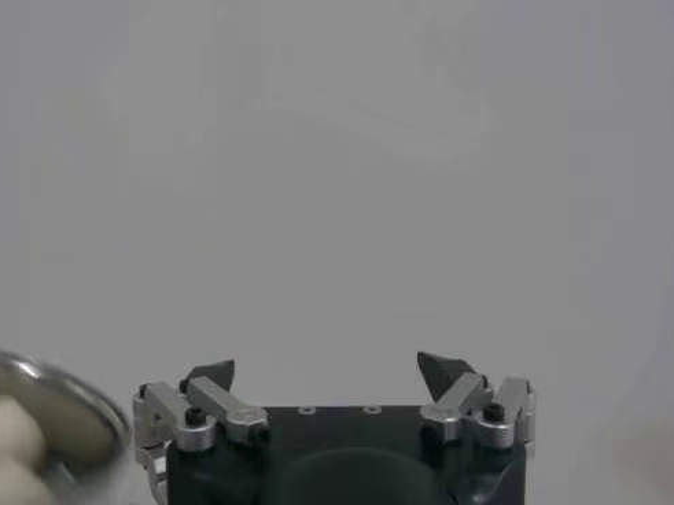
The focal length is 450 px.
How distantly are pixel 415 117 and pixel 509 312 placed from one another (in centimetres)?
28.0

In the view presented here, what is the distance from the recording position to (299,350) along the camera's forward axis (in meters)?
0.56

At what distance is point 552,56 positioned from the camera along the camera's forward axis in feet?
1.79

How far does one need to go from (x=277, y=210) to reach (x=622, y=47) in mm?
449

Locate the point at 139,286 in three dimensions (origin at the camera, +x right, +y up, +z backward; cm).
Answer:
(-28.8, -4.9, -64.1)

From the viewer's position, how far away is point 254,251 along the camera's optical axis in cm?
62.7

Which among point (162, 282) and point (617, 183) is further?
point (162, 282)

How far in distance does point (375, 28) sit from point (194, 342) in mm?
515

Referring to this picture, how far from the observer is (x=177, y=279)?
63.5cm

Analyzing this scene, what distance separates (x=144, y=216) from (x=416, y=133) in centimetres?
41.0

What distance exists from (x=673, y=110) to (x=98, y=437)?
65.7 cm

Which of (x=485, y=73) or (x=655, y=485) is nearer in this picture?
(x=655, y=485)

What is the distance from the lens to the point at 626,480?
0.46m

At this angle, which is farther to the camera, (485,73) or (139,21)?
(139,21)

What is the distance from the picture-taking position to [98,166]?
69.6 centimetres

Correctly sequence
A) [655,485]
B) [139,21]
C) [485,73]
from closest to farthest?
[655,485]
[485,73]
[139,21]

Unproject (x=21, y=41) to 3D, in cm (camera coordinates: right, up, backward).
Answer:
(-57.0, 38.0, -78.0)

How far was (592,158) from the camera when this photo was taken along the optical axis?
1.689 feet

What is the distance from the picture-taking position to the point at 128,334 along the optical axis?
0.63 meters

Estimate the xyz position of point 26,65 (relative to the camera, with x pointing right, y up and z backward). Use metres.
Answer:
(-0.550, 0.332, -0.767)

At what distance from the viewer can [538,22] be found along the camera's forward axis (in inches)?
21.81

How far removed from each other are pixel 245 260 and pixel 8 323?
38.9cm

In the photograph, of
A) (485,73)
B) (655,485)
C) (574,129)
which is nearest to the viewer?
(655,485)
